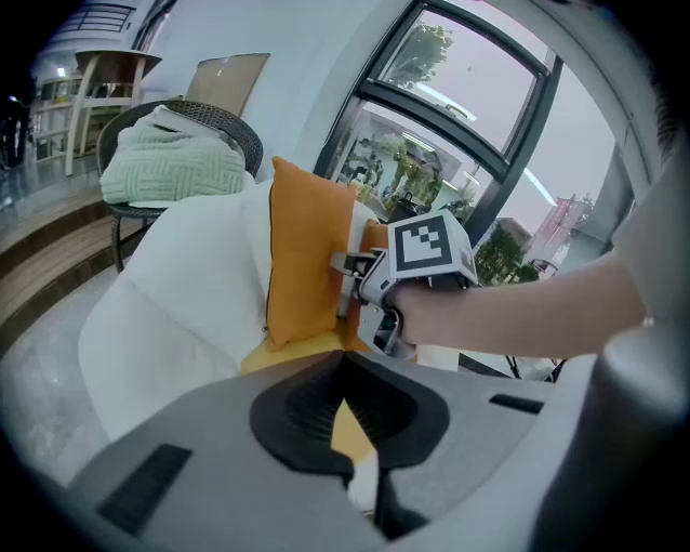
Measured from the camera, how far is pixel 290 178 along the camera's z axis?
224 millimetres

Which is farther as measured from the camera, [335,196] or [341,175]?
[341,175]

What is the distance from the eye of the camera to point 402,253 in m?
0.154

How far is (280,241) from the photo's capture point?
246 millimetres

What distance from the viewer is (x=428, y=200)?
33.40 inches

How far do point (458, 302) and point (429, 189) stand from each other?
94.1cm

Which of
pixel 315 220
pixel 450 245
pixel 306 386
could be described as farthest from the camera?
pixel 315 220

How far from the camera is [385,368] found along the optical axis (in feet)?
0.263

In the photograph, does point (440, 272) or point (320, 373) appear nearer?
point (320, 373)

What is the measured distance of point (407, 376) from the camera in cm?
7.1

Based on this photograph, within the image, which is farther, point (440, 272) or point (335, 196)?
point (335, 196)

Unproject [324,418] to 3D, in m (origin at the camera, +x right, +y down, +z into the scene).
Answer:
(-0.012, 0.089, 0.083)

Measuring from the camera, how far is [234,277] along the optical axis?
0.287 meters

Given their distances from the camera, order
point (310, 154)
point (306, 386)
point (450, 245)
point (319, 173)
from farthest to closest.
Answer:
point (319, 173) > point (310, 154) > point (450, 245) > point (306, 386)

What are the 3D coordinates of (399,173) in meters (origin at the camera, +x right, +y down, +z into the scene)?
(0.316, -0.588, 0.820)

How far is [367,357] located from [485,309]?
0.116 metres

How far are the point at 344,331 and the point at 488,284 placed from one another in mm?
1172

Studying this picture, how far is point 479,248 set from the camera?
2.848 ft

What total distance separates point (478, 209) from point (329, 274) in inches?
37.82

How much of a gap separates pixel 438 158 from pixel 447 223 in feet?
3.068

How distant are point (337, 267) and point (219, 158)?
394 mm

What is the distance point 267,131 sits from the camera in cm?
50.2

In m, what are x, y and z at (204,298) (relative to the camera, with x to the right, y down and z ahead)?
(-0.246, 0.041, 0.234)
